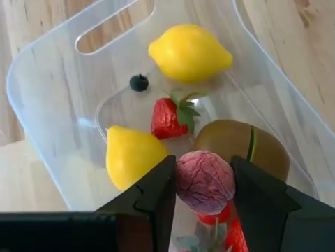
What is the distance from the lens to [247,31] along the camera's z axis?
0.638 ft

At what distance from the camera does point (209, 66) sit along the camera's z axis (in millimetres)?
162

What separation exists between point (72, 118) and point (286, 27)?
8.00 inches

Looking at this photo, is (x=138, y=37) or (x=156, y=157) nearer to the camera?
(x=156, y=157)

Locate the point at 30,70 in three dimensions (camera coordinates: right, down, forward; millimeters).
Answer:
(-122, -49, 212)

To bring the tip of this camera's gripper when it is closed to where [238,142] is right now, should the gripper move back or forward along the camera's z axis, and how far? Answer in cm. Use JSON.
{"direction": "forward", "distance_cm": 2.5}

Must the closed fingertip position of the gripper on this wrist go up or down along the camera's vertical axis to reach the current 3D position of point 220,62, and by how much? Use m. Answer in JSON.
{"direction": "up", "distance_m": 0.066}

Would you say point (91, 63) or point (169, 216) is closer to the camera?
point (169, 216)

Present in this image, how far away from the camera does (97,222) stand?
0.035m

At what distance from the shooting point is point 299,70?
0.599 feet

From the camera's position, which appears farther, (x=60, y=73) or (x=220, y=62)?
(x=60, y=73)

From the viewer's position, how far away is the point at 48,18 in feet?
0.721

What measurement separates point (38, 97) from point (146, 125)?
0.328 ft

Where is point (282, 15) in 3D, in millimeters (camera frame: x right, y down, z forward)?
(103, -98, 193)

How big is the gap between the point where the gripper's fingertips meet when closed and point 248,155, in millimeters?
38

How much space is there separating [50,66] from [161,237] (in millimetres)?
195

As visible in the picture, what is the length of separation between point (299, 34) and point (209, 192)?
17.5 centimetres

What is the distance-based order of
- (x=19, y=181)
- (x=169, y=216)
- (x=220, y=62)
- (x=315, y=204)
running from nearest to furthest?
(x=315, y=204) → (x=169, y=216) → (x=220, y=62) → (x=19, y=181)

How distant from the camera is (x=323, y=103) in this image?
17.5 cm

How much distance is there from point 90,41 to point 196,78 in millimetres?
108

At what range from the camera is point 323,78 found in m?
0.179

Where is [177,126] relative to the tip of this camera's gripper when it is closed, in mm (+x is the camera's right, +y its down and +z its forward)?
(-12, -20, 52)

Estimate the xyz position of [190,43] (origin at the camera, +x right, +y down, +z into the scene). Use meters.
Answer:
(0.017, -0.057, 0.157)

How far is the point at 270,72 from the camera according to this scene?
18.5cm

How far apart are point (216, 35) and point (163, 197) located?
0.170 metres

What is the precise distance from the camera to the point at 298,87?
180 millimetres

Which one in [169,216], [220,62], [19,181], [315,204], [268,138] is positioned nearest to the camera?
[315,204]
